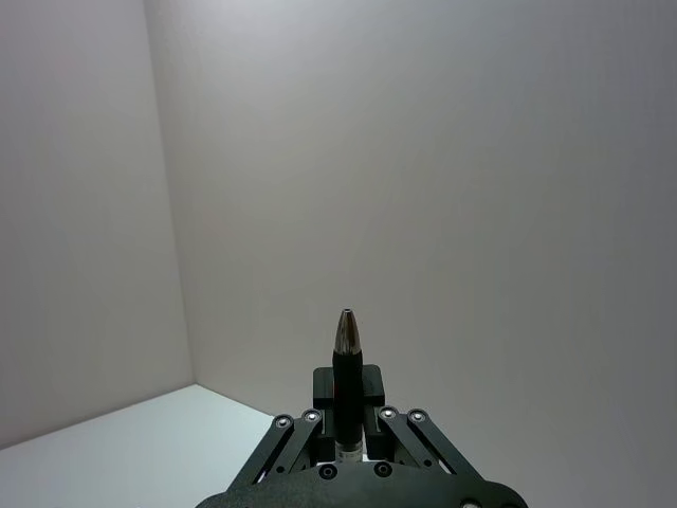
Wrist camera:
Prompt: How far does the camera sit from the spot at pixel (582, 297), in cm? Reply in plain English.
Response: 35.7 cm or so.

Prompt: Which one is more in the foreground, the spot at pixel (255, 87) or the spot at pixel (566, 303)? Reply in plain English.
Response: That's the spot at pixel (566, 303).

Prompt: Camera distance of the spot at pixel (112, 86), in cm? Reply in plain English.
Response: I'd say 82.1 cm.

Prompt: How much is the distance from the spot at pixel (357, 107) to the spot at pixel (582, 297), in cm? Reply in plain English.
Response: approx 32.4 cm

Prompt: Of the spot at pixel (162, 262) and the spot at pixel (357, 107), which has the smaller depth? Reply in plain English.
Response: It looks like the spot at pixel (357, 107) is nearer.

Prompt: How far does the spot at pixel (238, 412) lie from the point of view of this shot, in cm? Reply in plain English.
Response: About 75.4 cm.

